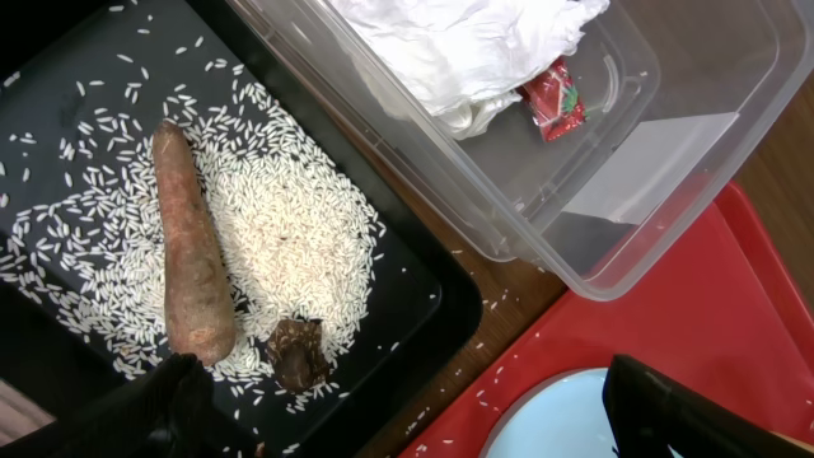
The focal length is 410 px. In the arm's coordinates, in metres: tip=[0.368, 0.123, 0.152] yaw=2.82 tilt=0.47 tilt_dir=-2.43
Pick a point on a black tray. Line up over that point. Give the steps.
Black tray: at (407, 305)
Going straight down, the gripper lands at: (339, 270)
Error right in the picture ≈ 0.044 m
Error up in the picture ≈ -0.024 m
Picture right, in the arm's axes = (cos(yaw), sin(yaw)) = (cos(2.82), sin(2.82)) = (-0.949, 0.316)
Picture up, in the arm's axes = (-sin(yaw), cos(yaw)) = (-0.316, -0.949)
Move = error right × picture right + error up × picture up = 0.044 × (-0.949, 0.316) + (-0.024) × (-0.316, -0.949) = (-0.034, 0.037) m
New position = tip + move = (0.368, 0.123) + (-0.034, 0.037) = (0.334, 0.160) m
Length of the move = √((-0.034)² + 0.037²) = 0.050 m
Lined up before moving (within 0.02 m)? 0.050 ≥ 0.02, so no
